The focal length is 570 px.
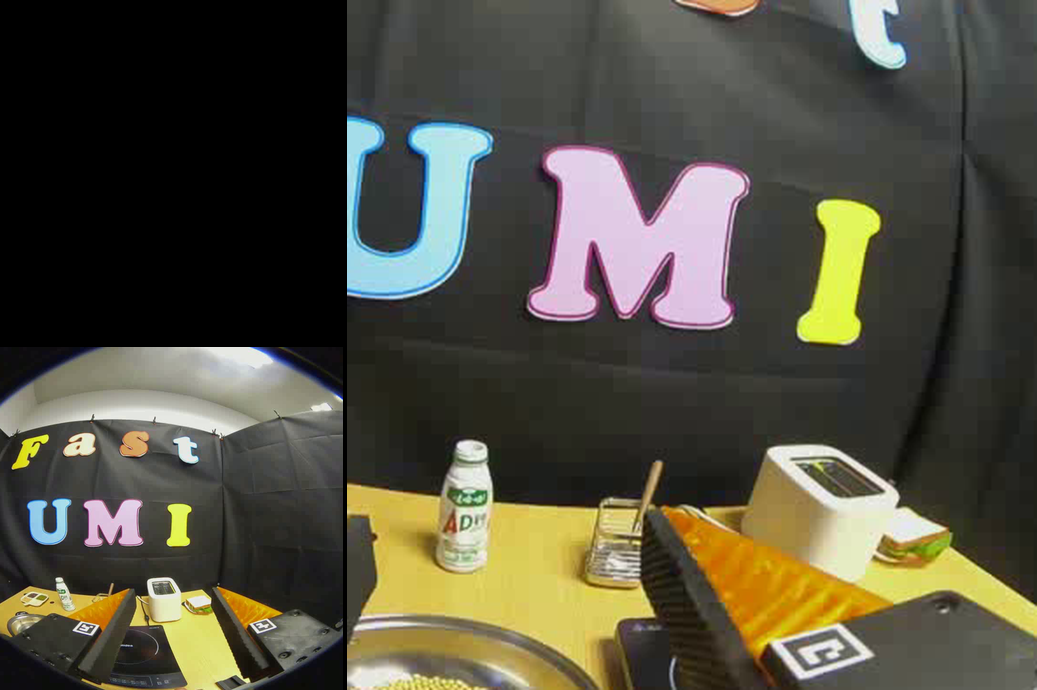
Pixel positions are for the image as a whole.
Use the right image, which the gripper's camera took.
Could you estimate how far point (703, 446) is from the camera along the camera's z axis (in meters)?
1.003

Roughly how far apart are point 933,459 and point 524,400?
0.962 meters

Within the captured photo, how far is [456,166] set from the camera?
0.751m

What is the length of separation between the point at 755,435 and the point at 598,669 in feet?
2.034

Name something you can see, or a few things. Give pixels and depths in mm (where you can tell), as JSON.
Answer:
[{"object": "white toaster", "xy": [820, 508], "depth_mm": 645}, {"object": "small wire rack", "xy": [617, 544]}, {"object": "sandwich", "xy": [913, 535], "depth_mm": 760}, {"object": "bottle", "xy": [465, 508], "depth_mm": 586}, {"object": "table", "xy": [526, 604], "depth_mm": 571}]

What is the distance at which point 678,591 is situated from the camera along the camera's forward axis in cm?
12.2

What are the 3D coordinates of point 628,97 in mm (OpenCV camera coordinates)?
(-85, -463, 848)

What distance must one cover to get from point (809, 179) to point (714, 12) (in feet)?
1.303

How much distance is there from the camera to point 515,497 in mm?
893

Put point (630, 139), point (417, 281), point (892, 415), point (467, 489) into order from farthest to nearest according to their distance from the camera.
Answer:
point (892, 415)
point (630, 139)
point (417, 281)
point (467, 489)

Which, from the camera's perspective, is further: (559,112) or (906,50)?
(906,50)

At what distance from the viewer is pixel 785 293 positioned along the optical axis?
1.020 m

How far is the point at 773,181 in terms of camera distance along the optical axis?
3.205 ft

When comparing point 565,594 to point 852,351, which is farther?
point 852,351

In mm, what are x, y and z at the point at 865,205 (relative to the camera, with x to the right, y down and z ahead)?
(367, -294, 1070)

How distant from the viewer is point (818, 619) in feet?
0.328

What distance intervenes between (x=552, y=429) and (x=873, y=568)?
1.882ft

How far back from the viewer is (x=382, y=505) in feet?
2.326
